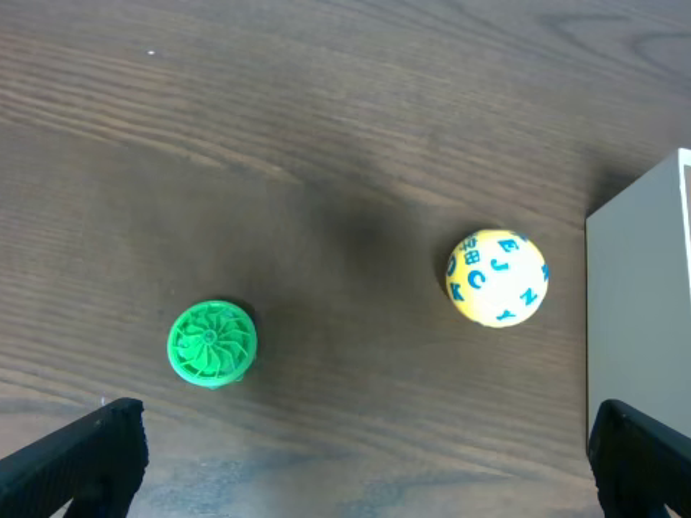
For this image, determine the depth of the yellow lettered ball at column 495, row 278.
28.1 centimetres
Would the surface at column 35, row 186 be farther from the viewpoint than the green disc at column 213, row 343?
Yes
The surface at column 639, row 462 or the surface at column 136, row 304: which one is nearer the camera?
The surface at column 639, row 462
